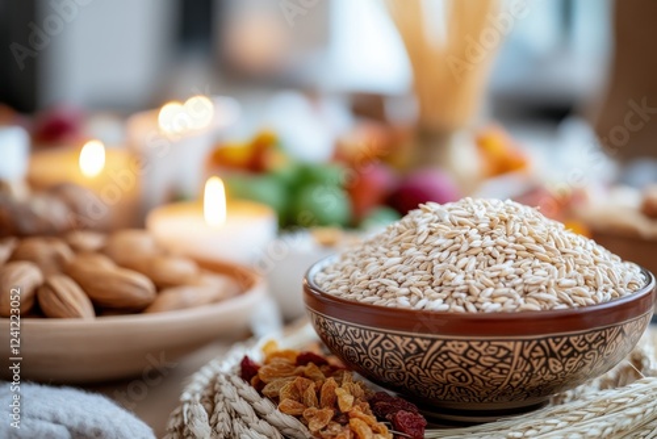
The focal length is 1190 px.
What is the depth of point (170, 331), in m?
0.583
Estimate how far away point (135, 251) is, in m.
0.632
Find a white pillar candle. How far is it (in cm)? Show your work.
Pixel: (178, 145)
Edges: (143, 207), (220, 96)
Span in pixels = √((220 − 143)² + (207 − 96)²) = 135 px
True span ≈ 9.2 cm
Depth = focal length × true span ÷ span in pixels = 1190 × 9.2 ÷ 135 = 81.1 cm
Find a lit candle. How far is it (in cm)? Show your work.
Pixel: (214, 226)
Edges: (146, 222), (276, 230)
Span in pixels = √((276 − 146)² + (230 − 222)²) = 130 px
True span ≈ 7.8 cm
Depth = focal length × true span ÷ span in pixels = 1190 × 7.8 ÷ 130 = 71.4 cm
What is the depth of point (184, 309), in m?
0.597
